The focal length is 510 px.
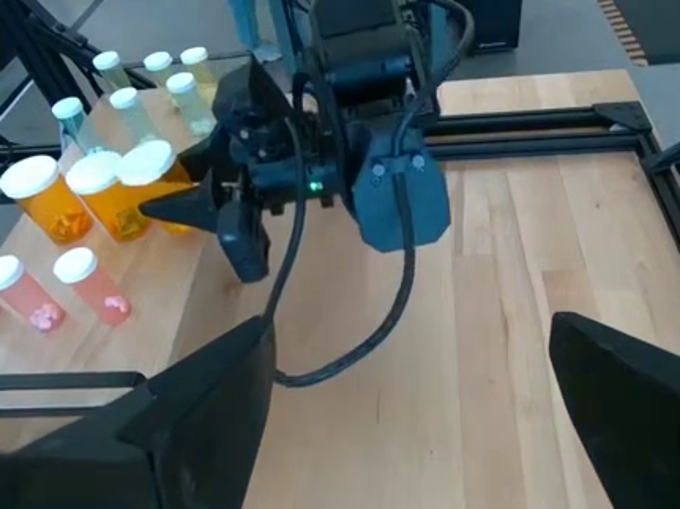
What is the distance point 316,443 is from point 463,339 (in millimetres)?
170

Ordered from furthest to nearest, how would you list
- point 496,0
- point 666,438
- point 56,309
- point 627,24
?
point 627,24
point 496,0
point 56,309
point 666,438

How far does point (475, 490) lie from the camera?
405 mm

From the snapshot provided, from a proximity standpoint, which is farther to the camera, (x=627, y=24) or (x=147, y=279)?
(x=627, y=24)

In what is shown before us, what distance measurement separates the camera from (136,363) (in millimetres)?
368

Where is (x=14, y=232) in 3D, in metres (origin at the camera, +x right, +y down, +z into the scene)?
(-0.294, -0.020, 0.481)

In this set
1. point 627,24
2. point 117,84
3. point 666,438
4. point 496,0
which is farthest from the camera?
point 627,24

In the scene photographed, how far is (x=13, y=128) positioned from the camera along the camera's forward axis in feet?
8.169

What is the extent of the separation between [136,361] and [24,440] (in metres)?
0.238

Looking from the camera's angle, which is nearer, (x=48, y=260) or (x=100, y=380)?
(x=100, y=380)

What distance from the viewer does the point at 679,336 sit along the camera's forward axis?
45.7 cm

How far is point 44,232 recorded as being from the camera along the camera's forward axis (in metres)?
0.459

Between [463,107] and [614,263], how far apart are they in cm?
32.9

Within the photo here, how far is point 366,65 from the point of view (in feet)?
1.107

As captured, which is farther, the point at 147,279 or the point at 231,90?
the point at 147,279

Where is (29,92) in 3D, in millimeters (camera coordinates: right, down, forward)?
(-1603, -842, 2724)

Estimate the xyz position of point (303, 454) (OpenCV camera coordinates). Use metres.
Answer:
(-0.031, 0.175, 0.449)

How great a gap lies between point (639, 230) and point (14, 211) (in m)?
2.344

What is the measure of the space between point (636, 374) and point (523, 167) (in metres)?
0.611

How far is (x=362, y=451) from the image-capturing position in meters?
0.442

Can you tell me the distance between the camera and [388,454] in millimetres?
437

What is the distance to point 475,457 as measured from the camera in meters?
0.422

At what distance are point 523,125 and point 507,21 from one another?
72.05 inches
